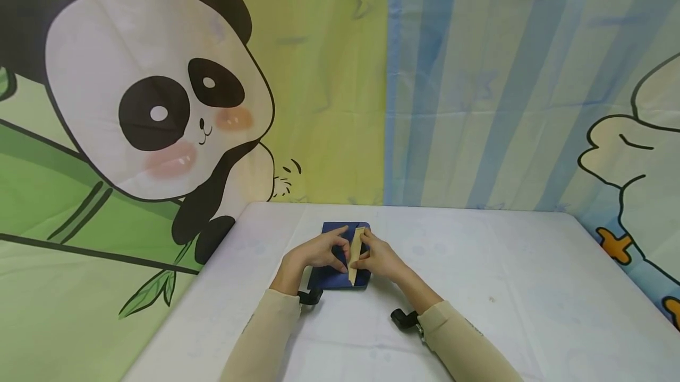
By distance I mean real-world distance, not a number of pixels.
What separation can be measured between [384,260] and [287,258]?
199 millimetres

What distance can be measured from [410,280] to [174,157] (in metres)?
0.52

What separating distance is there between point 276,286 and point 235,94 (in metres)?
0.51

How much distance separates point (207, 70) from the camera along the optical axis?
0.56 meters

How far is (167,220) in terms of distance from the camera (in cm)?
48.5

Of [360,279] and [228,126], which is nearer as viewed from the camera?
[360,279]

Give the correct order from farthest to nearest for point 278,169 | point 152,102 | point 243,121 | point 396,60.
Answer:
point 278,169 → point 243,121 → point 396,60 → point 152,102

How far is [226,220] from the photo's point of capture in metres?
0.71

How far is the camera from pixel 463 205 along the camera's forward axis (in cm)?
76.2

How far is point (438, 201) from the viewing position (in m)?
0.77

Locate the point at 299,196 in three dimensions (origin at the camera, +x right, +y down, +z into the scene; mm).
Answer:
(-143, 17, 827)

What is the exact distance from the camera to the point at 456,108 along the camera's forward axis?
57.0cm

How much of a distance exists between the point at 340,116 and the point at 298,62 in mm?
159

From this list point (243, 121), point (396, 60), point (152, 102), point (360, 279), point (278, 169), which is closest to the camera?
point (152, 102)

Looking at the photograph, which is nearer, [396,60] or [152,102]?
[152,102]

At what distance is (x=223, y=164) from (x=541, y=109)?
78.9 cm

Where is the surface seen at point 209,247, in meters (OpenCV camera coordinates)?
(-0.352, 0.165, 0.658)

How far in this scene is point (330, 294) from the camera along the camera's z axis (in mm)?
553

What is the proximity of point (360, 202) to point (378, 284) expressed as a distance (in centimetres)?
30.7

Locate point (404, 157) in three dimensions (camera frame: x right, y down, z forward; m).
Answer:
(0.167, -0.103, 0.670)

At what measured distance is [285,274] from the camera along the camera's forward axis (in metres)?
0.47

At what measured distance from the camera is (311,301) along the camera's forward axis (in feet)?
1.66

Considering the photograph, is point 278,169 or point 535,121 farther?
point 278,169
